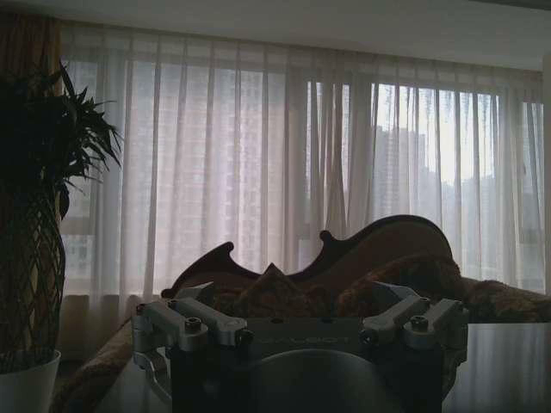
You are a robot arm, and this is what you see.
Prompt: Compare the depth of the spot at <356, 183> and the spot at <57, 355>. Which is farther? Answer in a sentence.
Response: It's the spot at <356, 183>.

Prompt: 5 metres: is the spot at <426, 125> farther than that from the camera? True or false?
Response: False.

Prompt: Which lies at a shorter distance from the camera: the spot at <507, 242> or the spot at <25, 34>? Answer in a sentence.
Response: The spot at <25, 34> is closer.

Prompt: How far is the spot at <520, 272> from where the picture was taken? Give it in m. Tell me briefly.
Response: Roughly 2.8 metres from the viewpoint.

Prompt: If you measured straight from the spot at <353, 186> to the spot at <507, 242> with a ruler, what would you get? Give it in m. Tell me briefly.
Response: Best guess: 1.4 metres.

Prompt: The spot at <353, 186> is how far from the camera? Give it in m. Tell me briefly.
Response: About 2.6 metres from the camera.

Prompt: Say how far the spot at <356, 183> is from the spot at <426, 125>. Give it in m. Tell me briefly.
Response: Roughly 0.8 metres.

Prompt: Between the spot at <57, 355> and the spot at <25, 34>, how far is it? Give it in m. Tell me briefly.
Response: About 2.0 metres apart.

